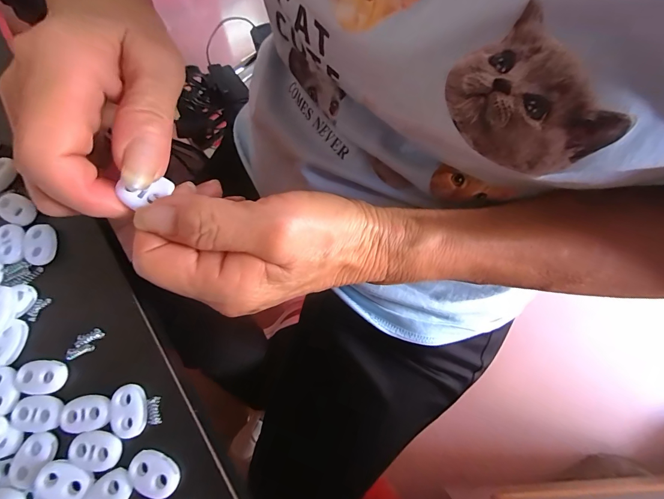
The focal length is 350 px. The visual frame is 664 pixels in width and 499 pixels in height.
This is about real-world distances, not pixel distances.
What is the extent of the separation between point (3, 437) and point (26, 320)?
5.4cm

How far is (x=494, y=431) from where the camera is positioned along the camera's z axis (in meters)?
0.962

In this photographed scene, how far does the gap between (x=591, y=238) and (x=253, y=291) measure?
0.166 metres

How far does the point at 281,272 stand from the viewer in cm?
14.7

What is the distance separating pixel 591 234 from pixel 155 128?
8.44 inches

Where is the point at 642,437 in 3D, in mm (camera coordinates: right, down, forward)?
(785, 474, 906)

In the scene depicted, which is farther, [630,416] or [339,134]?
[630,416]

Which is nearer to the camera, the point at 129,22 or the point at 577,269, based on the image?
the point at 129,22

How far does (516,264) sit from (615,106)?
0.279 ft

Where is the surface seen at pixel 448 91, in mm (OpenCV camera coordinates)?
(46, -63, 140)

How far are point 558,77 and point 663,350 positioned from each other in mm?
1302

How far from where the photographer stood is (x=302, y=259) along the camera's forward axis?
148 mm

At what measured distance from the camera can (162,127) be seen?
0.508ft

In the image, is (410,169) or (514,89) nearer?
(514,89)

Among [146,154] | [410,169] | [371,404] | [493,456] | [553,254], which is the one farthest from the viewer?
[493,456]

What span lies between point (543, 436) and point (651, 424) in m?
0.272

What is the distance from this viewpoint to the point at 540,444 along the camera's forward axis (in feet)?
2.978

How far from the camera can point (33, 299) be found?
18.1 cm

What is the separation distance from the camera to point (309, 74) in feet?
0.755

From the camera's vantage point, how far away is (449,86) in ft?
0.453

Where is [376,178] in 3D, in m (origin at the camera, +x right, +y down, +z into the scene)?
(0.028, -0.045, 0.224)

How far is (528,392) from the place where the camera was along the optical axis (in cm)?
106.3

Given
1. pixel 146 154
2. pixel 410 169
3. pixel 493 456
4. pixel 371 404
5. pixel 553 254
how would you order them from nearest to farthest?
pixel 146 154
pixel 553 254
pixel 410 169
pixel 371 404
pixel 493 456
